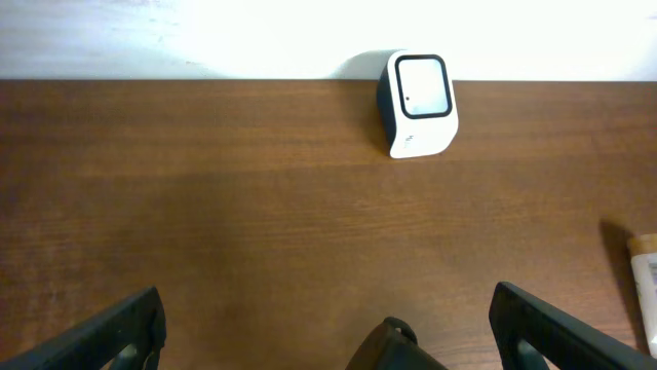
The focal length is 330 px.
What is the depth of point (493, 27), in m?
0.47
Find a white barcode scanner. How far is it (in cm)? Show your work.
Location: (416, 103)
Endpoints: (406, 51), (426, 155)
Apparent span = sqrt((426 - 406)**2 + (155 - 51)**2) = 106 px
Physical span ~ 14.6 cm
Distance from the camera = focal length * physical span / apparent span = 330 * 14.6 / 106 = 45.5 cm
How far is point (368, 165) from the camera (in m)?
0.47
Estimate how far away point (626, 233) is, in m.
0.50
